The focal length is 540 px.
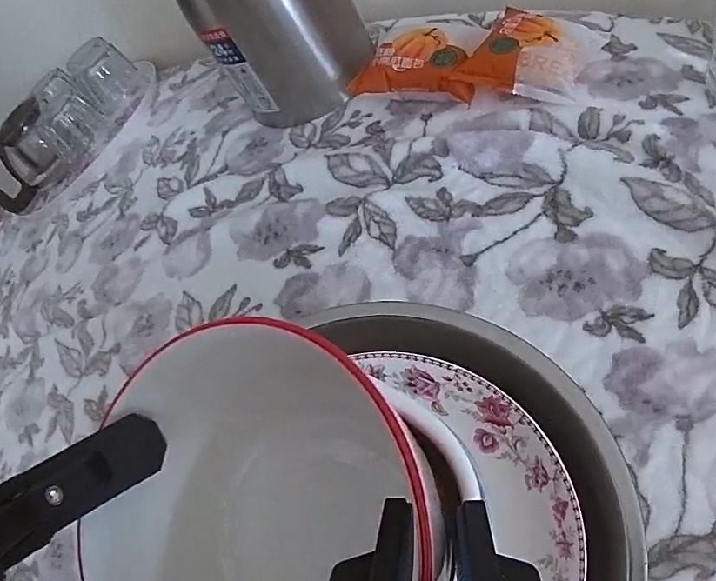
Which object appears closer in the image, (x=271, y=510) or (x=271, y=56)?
(x=271, y=510)

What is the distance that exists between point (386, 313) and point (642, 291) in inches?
5.53

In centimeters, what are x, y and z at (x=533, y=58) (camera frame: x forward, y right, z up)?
(33.6, 11.6, 16.6)

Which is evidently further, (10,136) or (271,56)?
(10,136)

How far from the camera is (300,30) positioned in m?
0.391

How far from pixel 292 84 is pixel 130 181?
22.9 cm

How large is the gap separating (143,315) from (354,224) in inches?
7.43

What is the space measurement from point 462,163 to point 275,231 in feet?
0.467

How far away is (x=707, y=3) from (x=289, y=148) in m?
0.403

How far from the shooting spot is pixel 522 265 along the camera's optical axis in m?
0.297

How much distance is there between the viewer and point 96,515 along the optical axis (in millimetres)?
144

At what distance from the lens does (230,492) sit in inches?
6.12

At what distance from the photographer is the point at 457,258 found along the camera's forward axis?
0.318m

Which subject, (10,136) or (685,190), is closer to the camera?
(685,190)

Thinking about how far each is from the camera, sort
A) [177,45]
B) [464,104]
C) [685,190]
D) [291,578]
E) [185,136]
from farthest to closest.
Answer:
[177,45]
[185,136]
[464,104]
[685,190]
[291,578]

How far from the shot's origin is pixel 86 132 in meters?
0.586

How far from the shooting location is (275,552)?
5.83 inches

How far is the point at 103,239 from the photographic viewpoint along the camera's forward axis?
50.6 centimetres

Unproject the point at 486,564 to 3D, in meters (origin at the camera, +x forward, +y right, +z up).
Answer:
(0.088, 0.023, -0.051)

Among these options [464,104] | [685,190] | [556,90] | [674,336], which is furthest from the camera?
[464,104]

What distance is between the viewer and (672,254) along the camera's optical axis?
0.262m

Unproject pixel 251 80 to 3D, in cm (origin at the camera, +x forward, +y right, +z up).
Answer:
(42.2, -9.2, 17.8)

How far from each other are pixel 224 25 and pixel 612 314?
34.9 cm
